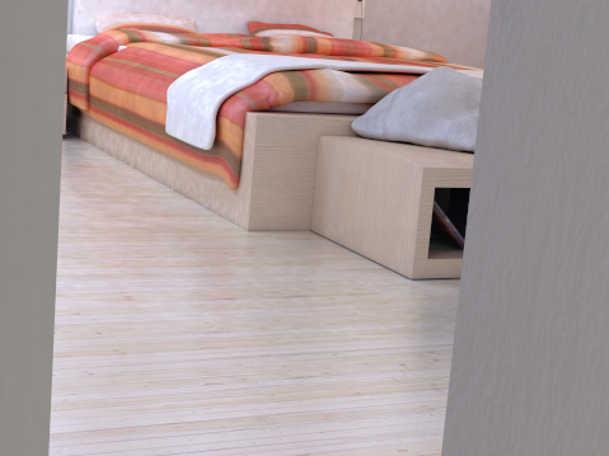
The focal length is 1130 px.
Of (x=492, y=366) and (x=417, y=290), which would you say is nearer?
(x=492, y=366)

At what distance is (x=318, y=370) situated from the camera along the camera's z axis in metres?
2.17

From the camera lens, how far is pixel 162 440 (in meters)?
1.76

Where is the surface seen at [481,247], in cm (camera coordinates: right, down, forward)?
(14, 2, 91)

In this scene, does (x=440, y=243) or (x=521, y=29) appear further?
(x=440, y=243)

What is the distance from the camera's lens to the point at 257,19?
6456mm

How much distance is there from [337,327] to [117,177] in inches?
79.8

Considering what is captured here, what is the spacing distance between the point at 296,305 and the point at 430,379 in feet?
1.79

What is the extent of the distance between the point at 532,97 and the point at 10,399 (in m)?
0.46

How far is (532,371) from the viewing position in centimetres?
85

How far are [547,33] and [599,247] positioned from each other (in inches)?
6.6

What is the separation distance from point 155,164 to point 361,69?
97 cm

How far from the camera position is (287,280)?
289 centimetres

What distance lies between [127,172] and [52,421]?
2719mm

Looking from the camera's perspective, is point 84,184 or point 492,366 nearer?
point 492,366

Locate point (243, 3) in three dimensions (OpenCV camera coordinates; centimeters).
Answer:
(-34, -127, 640)

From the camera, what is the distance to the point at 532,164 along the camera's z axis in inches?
33.5

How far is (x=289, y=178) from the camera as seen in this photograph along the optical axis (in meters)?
3.50

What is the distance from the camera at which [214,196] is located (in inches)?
147

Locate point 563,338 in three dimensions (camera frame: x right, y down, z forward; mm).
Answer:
(190, 81, 816)

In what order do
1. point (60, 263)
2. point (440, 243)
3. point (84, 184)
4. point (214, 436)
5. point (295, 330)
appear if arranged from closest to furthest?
point (214, 436), point (295, 330), point (60, 263), point (440, 243), point (84, 184)

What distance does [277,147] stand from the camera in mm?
3461

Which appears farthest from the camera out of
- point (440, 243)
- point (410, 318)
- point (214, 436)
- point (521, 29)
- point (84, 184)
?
point (84, 184)
